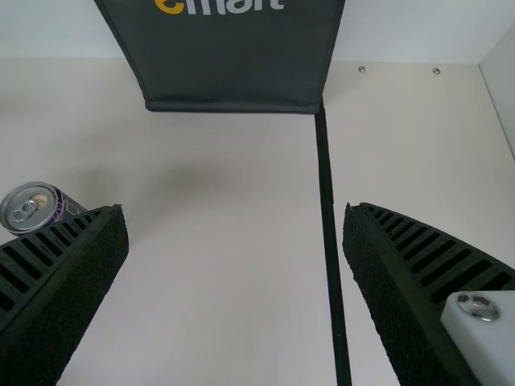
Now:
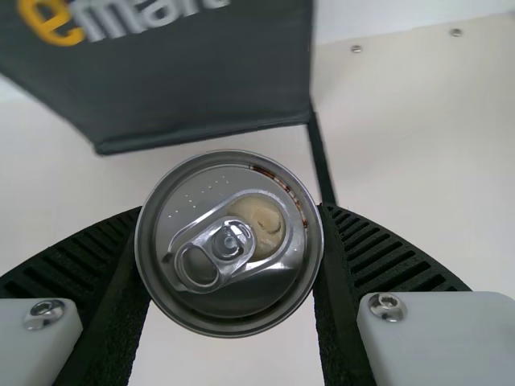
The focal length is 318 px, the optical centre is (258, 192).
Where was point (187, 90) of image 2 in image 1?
[234, 67]
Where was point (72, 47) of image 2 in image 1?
[171, 16]
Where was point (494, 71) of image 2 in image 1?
[460, 104]
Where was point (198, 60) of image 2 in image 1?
[251, 45]
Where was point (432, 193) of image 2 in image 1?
[402, 180]
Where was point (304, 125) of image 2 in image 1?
[312, 116]
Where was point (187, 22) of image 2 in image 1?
[253, 15]
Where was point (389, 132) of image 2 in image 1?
[377, 132]
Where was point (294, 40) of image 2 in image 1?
[320, 45]
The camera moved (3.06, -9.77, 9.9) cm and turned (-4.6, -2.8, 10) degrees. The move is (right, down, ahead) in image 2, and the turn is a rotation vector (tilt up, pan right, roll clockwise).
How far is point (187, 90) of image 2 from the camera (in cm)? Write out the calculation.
In image 1: (234, 67)
Lens distortion: small
With the camera's turn undone = (234, 67) rotated by (4.6, 2.8, -10) degrees = (225, 42)
Parallax in y = 42 − 90 = -48 px
Pixels from centre = 42 − 192 = -150 px
Depth = (focal length × move down − pixels from centre × move ahead) ÷ parallax = (318 × (-9.77) − (-150) × 9.9) ÷ (-48) = (-3106.86 − (-1485)) ÷ (-48) = -1621.86 ÷ (-48) = 33.8 cm
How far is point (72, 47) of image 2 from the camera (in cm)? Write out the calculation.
In image 1: (171, 16)
Lens distortion: small
With the camera's turn undone = (171, 16) rotated by (4.6, 2.8, -10) degrees = (151, 2)
Parallax in x = 151 − 72 = 79 px
Pixels from centre = 151 − 258 = -107 px
Depth = (focal length × move right − pixels from centre × move ahead) ÷ parallax = (318 × 3.06 − (-107) × 9.9) ÷ 79 = (973.08 − (-1059.3)) ÷ 79 = 2032.38 ÷ 79 = 25.7 cm
